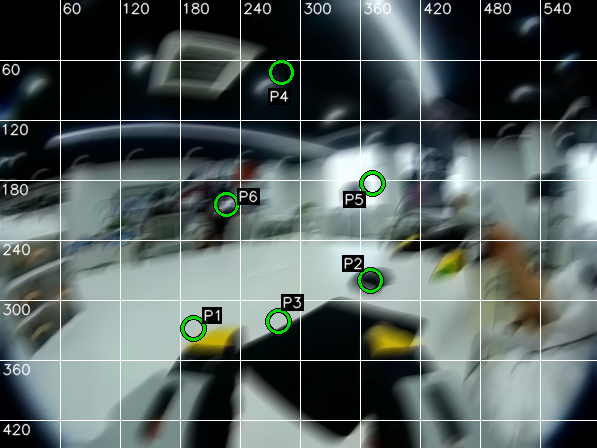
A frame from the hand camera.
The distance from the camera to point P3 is 0.35 meters.
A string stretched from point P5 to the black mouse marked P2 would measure 5.33 meters.
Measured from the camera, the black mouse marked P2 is 0.47 meters away.
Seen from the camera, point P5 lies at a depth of 5.29 meters.
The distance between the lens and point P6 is 3.12 meters.
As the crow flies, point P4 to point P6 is 2.20 meters.
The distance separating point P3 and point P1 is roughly 0.17 meters.
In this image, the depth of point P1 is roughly 0.31 meters.
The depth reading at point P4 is 2.24 meters.
